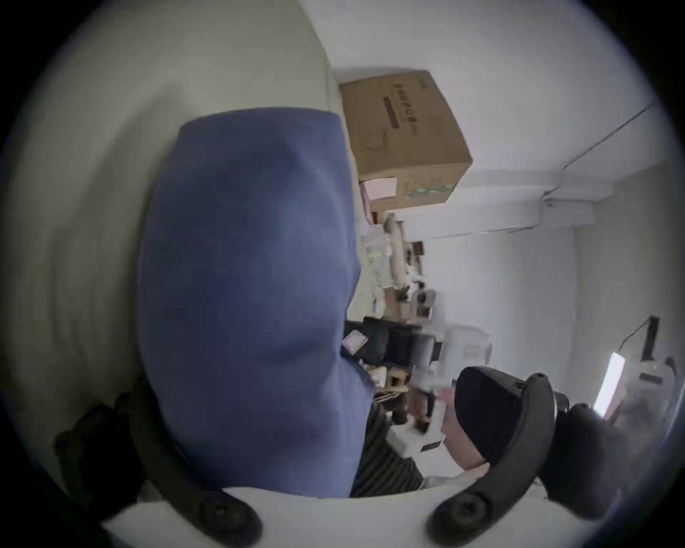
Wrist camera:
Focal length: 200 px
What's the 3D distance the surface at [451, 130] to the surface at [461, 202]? I'd say 234 centimetres.
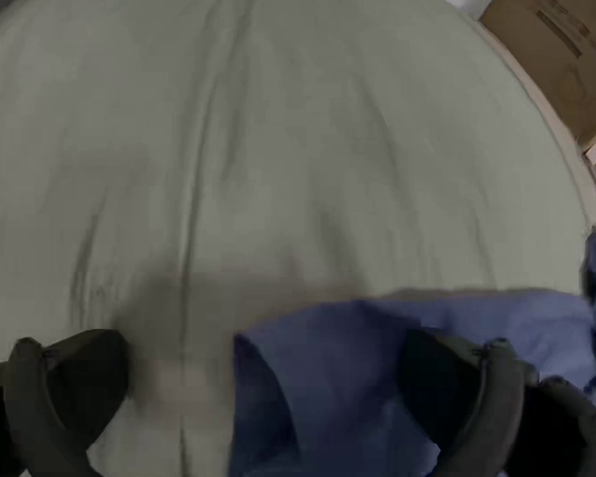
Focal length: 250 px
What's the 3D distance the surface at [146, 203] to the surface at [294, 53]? I'd say 12 centimetres.
